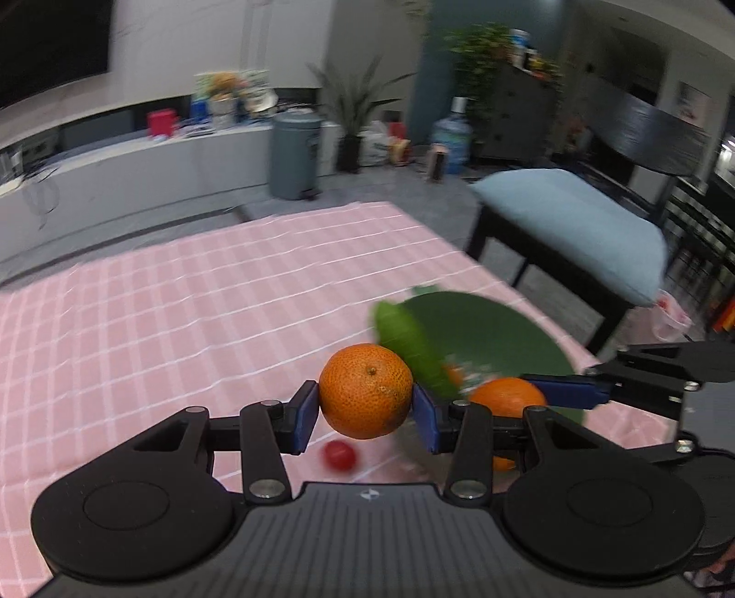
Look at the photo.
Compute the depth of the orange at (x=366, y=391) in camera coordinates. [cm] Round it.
14
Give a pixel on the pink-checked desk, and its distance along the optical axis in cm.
(x=183, y=299), 38 cm
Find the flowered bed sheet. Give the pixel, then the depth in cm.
Flowered bed sheet not visible.
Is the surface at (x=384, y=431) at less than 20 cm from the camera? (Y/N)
Y.
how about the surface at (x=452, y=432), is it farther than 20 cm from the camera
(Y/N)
N.
